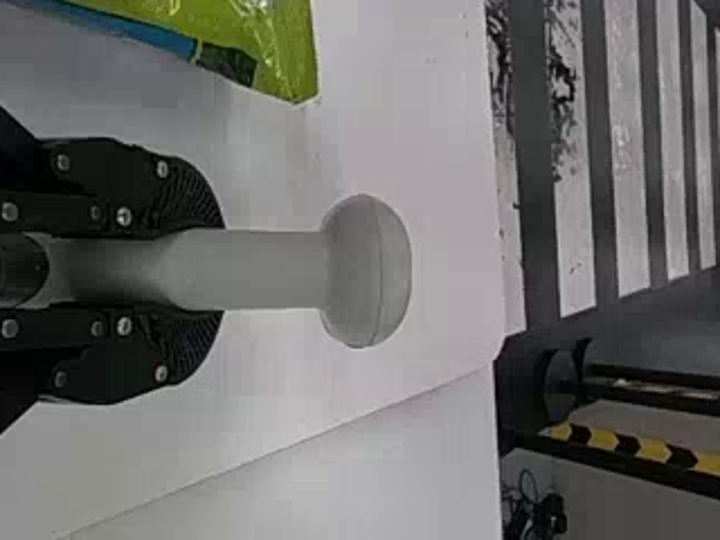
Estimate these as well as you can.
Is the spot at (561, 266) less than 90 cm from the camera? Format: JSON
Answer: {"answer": false}
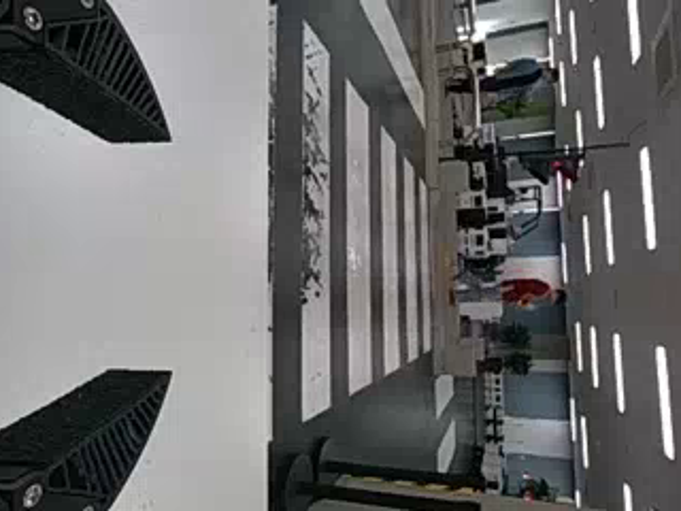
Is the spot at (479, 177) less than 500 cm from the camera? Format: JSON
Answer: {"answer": false}
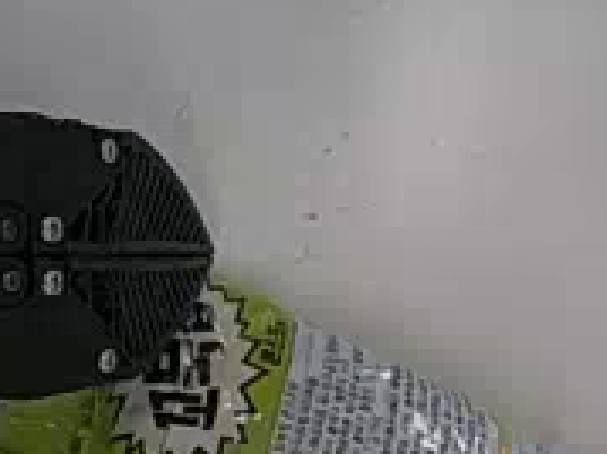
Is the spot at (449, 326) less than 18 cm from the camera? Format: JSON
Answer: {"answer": false}
